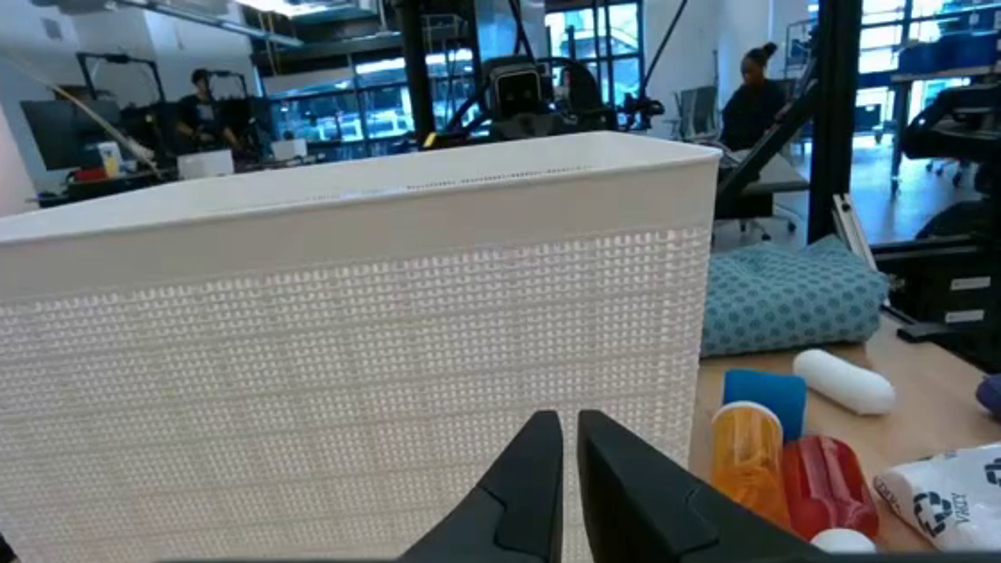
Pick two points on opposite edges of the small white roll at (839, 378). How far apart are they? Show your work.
Real size ≈ 7.9 cm
Edge pixels: (796, 357), (892, 405)
Size in pixels = √((892 - 796)² + (405 - 357)²) = 107 px
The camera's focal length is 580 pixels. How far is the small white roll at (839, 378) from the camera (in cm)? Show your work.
Depth = focal length · real size / size in pixels = 580 · 7.9 / 107 = 42.8 cm
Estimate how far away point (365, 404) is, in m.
0.25
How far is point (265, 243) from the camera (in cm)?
21.6
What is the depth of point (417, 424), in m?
0.25
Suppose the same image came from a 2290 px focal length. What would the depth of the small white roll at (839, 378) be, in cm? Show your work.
Depth = focal length · real size / size in pixels = 2290 · 7.9 / 107 = 169.1 cm
